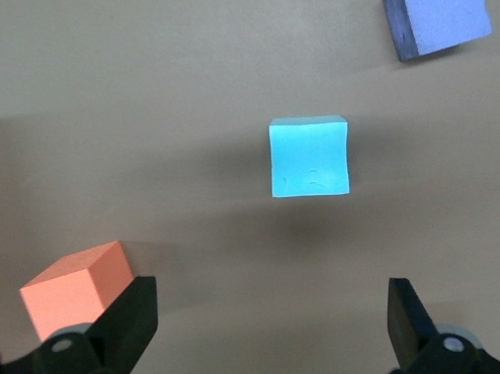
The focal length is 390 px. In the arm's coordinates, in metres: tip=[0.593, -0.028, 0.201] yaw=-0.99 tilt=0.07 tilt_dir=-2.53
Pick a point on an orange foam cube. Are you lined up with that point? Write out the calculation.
Orange foam cube: at (78, 287)
Where the gripper would land: (285, 186)
Offset right in the picture ≈ -0.174 m
Offset up in the picture ≈ -0.082 m
Picture right, in the arm's axes = (cos(yaw), sin(yaw)) = (cos(-0.99), sin(-0.99)) = (0.549, -0.836)
Picture up, in the arm's axes = (-sin(yaw), cos(yaw)) = (0.836, 0.549)
Move = offset right × picture right + offset up × picture up = -0.174 × (0.549, -0.836) + (-0.082) × (0.836, 0.549) = (-0.164, 0.100) m
New position = tip + move = (0.593, -0.028) + (-0.164, 0.100) = (0.429, 0.072) m
Length of the move = √((-0.164)² + 0.100²) = 0.192 m
Lined up (within 0.02 m)? 0.192 ≥ 0.02, so no
